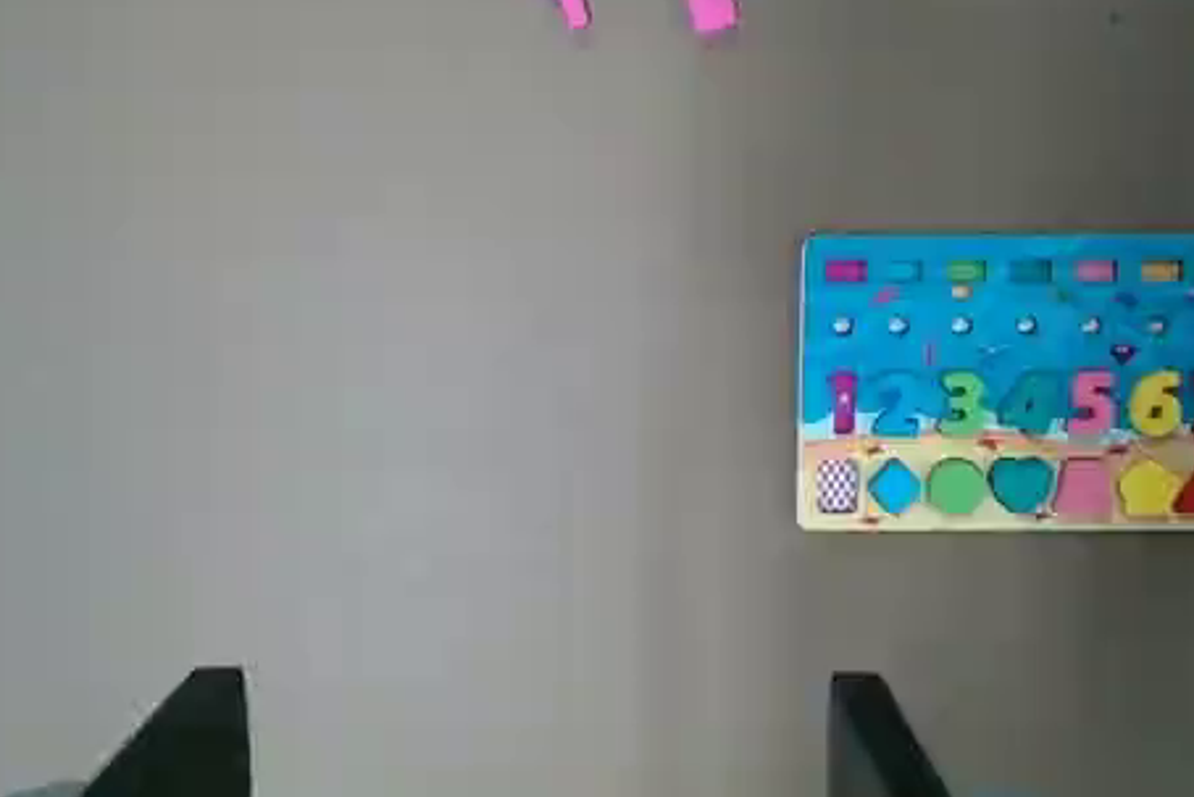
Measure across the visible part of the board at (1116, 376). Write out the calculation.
Actual size ~ 17.6 cm
Edge pixels: (1116, 235), (1116, 527)
Size in pixels = 527 - 235 = 292 px
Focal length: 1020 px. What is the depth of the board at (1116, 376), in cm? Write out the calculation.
Depth = focal length * actual size / size in pixels = 1020 * 17.6 / 292 = 61.5 cm
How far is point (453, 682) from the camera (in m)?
0.640
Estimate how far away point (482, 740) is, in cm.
64.5
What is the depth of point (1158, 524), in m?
0.615
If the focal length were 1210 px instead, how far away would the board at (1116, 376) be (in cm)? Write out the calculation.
Depth = focal length * actual size / size in pixels = 1210 * 17.6 / 292 = 72.9 cm
